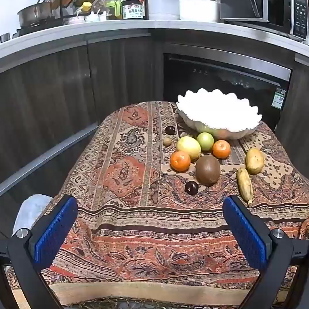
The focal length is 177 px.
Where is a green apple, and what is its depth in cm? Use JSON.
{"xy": [205, 140], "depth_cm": 43.9}
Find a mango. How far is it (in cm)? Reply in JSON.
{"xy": [254, 161], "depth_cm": 37.4}
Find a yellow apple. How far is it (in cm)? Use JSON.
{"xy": [189, 147], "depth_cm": 41.0}
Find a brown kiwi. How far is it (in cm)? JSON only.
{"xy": [207, 170], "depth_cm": 34.8}
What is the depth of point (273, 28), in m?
0.56
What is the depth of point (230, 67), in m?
0.63
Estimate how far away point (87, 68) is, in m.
0.56
